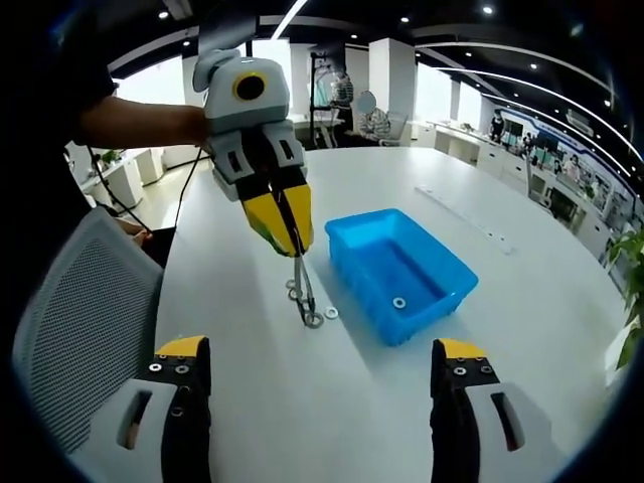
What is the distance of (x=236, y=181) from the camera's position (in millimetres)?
143

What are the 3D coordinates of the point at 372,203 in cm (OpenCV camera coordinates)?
(10.4, -8.8, 43.1)

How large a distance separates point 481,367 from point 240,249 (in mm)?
323

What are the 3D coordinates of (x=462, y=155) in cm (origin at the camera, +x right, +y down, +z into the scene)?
(218.7, -142.5, 260.2)

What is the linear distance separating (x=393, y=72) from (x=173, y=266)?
454.0 cm

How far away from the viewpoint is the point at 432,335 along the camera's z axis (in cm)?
19.6

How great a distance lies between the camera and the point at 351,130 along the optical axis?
2181 millimetres

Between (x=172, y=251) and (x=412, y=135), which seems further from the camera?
(x=412, y=135)

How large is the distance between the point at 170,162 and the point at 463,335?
483.1 centimetres

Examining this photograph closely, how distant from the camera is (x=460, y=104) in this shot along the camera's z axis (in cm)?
367.4

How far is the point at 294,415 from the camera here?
0.451 feet

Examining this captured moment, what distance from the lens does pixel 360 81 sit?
331.9 cm

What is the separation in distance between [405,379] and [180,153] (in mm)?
4673

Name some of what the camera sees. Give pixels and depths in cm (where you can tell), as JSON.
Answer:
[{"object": "grey mesh chair", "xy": [69, 323]}, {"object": "washer", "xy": [399, 302], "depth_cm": 23.1}]

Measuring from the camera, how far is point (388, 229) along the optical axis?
31.6 centimetres

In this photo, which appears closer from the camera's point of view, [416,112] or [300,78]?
[300,78]

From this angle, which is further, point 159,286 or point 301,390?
point 159,286

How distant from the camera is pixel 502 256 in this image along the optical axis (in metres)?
0.29
